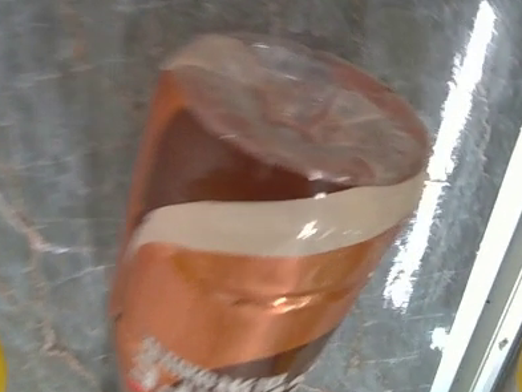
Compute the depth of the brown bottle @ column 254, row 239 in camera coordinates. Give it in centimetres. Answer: approximately 9.2 cm
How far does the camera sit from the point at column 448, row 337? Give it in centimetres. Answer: approximately 18.2 cm
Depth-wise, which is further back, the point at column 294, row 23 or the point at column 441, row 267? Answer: the point at column 441, row 267
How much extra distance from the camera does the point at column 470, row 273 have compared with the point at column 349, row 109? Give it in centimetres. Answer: approximately 6.0 cm
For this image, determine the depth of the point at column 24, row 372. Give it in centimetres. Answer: approximately 20.1 cm
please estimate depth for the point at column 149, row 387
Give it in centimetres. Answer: approximately 12.6 cm
